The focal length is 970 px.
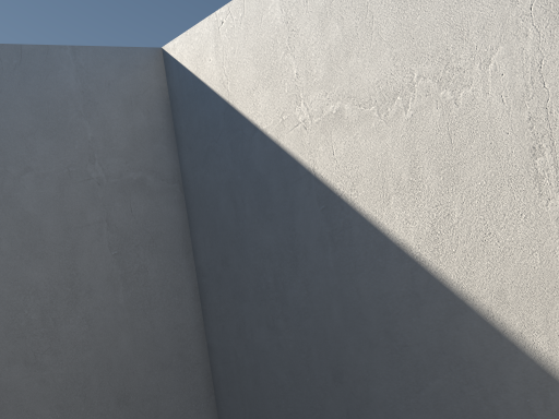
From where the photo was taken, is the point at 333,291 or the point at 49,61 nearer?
the point at 333,291

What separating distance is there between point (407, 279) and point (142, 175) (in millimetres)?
2088

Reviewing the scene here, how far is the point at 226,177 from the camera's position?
18.5 feet

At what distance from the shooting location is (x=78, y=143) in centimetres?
569

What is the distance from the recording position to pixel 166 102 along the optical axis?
240 inches

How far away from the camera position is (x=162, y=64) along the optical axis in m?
6.12

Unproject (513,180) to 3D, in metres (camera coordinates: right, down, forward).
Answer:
(0.94, -0.11, 3.95)

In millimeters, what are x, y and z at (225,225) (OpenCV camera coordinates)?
(-319, 94, 5685)

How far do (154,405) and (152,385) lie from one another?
12 cm

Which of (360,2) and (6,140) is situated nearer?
(360,2)

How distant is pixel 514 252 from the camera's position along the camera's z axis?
396 centimetres

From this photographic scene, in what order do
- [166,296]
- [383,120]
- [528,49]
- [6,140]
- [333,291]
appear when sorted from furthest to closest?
1. [166,296]
2. [6,140]
3. [333,291]
4. [383,120]
5. [528,49]

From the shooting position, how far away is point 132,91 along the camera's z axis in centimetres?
596

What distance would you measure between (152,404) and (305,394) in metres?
1.04

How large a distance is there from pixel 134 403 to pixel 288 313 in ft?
3.71

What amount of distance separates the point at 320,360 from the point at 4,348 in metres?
1.74

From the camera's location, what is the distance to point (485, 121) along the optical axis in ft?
13.3

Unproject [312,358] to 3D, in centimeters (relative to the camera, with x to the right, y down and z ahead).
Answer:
(18, 79, 508)

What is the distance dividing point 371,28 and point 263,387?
212 cm

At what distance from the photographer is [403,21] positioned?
4402mm

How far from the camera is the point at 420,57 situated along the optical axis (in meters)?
4.33

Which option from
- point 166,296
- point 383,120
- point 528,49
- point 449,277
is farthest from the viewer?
point 166,296

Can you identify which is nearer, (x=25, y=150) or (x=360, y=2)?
(x=360, y=2)
